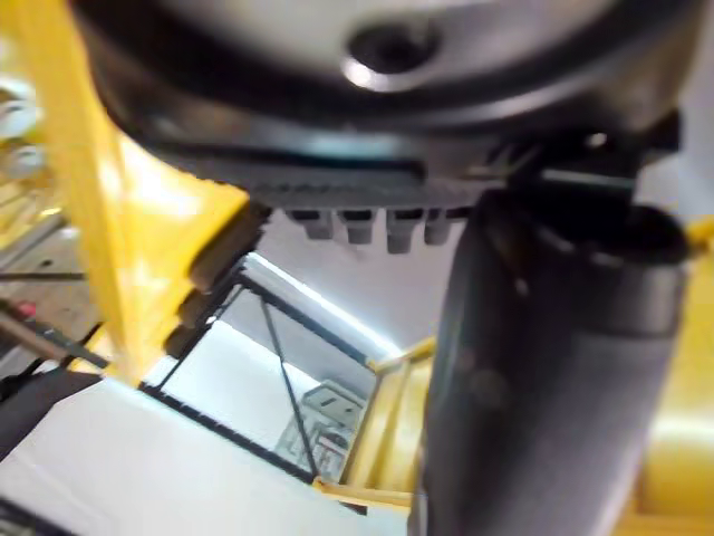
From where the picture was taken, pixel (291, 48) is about 4 cm away.
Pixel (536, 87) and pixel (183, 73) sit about 5 cm from each other.
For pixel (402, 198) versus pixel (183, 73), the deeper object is pixel (402, 198).
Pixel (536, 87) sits 4 cm from the camera.
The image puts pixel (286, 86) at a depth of 5 cm.
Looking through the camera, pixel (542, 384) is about 5 cm away.
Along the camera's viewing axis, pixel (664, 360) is 4 cm out.
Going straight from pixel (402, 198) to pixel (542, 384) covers 4 cm.
